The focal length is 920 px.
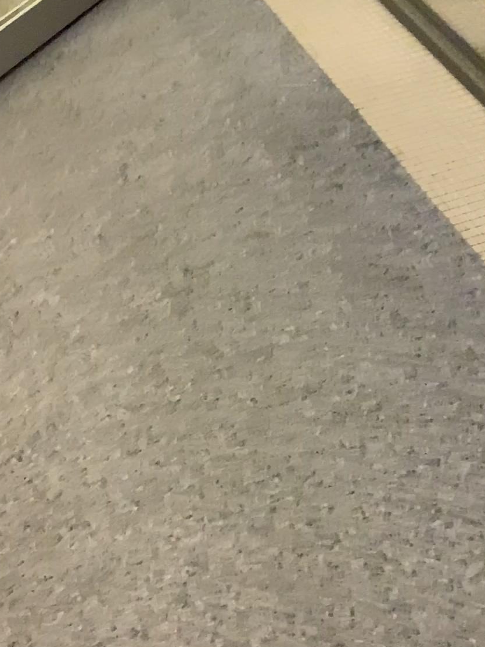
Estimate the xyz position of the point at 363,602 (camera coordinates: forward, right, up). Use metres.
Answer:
(1.30, 0.17, -0.40)

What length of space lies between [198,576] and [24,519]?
280 millimetres

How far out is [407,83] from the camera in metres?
2.15

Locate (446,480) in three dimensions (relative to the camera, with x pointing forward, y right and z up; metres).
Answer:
(1.43, 0.32, -0.24)

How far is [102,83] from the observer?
2.14m

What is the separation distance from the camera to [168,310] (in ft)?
5.46

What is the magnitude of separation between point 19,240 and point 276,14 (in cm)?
98

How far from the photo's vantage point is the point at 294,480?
143 centimetres

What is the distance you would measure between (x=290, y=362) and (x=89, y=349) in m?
0.35

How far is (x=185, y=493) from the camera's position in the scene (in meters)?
1.41

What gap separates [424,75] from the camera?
2.18m

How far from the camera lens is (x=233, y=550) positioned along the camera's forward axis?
135cm

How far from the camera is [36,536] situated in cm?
136

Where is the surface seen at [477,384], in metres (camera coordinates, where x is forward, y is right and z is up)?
(1.56, 0.40, -0.10)

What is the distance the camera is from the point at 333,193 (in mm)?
1884
